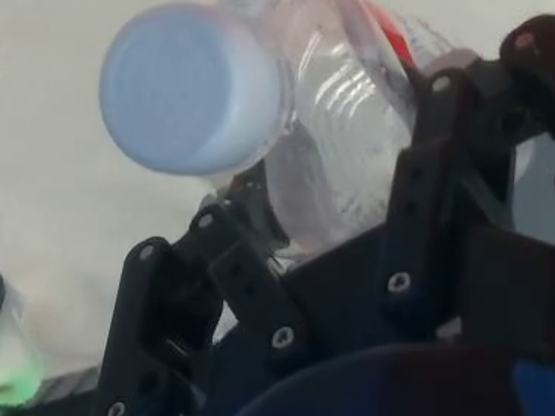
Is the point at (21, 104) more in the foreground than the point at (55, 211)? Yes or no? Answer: Yes.
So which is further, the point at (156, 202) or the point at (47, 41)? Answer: The point at (156, 202).
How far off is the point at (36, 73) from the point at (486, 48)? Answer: 0.357 m.
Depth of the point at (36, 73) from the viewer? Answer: 0.465 m.
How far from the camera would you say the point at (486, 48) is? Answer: 0.687 m.
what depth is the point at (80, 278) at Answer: 0.737 m.
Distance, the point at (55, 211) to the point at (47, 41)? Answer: 0.190 m.
